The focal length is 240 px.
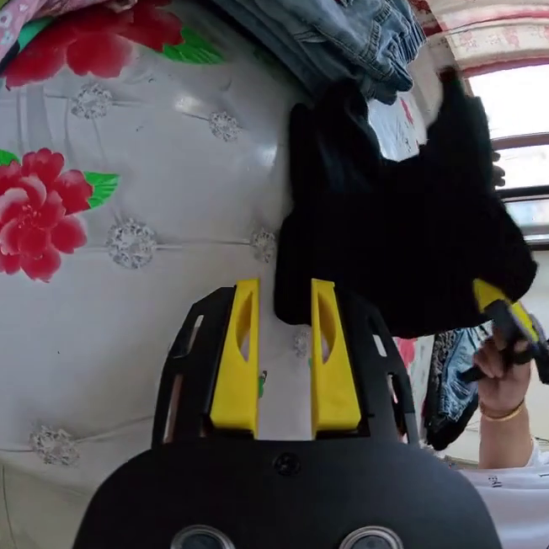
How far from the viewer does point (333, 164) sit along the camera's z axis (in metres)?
0.258

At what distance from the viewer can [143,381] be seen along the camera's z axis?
0.477 feet

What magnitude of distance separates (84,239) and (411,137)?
3.878ft

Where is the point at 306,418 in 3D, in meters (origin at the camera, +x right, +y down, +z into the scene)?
(0.037, 0.179, 0.260)

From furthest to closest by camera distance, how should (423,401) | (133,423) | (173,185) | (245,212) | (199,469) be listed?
(423,401)
(245,212)
(173,185)
(133,423)
(199,469)

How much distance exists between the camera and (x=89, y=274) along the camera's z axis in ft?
0.426

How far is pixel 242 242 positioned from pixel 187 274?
6.2cm

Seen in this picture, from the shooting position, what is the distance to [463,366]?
0.787 m

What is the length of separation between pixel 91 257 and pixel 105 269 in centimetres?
1.3

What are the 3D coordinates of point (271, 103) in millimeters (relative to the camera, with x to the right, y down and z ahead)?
(-7, -213, 252)

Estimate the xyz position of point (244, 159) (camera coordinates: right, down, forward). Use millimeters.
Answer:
(-32, -116, 224)

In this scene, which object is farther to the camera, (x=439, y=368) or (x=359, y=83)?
(x=439, y=368)

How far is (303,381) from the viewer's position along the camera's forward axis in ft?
0.861

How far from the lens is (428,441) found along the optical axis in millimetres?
895

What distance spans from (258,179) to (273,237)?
63 mm

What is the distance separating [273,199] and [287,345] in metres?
0.158

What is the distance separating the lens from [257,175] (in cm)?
23.5

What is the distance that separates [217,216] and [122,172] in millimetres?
88

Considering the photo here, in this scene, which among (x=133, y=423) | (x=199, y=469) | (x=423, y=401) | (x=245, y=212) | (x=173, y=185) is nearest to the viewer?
(x=199, y=469)

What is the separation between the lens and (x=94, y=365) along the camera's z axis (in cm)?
12.4

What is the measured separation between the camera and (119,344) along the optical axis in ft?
0.455

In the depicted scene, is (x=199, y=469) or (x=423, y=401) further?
(x=423, y=401)

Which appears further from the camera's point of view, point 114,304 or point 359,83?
point 359,83
